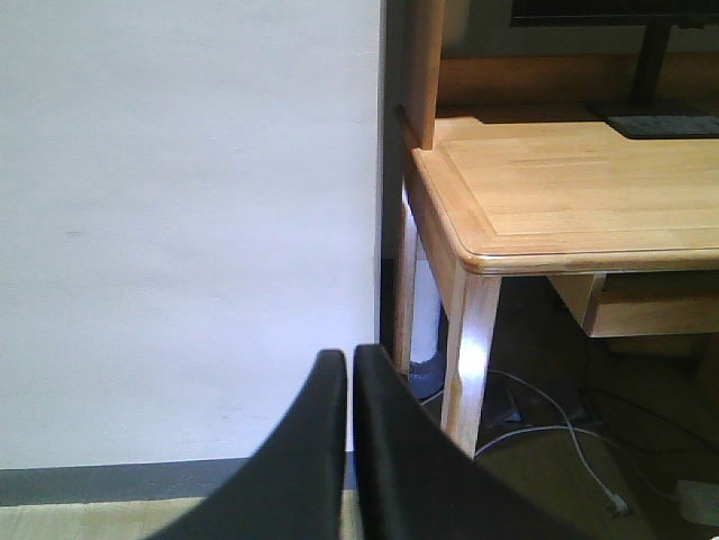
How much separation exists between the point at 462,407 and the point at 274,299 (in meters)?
0.37

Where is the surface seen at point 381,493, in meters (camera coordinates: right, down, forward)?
(0.004, 0.031, 0.070)

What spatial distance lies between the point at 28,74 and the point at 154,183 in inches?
7.98

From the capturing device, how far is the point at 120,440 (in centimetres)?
104.7

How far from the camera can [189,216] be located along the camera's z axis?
0.83 metres

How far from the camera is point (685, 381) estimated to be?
1.43 meters

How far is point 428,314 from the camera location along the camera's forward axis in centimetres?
122.5

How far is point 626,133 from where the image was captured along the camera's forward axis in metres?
0.84

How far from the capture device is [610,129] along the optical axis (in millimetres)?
863

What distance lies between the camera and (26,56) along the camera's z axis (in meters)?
0.70

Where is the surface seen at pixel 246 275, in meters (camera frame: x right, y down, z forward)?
(-0.163, 0.045, 0.886)

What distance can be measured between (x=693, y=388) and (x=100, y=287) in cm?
139.5

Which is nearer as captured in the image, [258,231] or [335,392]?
[335,392]

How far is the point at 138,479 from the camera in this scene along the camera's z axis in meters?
1.09

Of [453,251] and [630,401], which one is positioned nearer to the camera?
[453,251]

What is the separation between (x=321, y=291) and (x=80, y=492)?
0.65m

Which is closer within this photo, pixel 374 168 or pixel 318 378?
pixel 318 378

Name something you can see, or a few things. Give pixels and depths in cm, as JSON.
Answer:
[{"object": "white wall", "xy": [181, 225], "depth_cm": 83.6}]
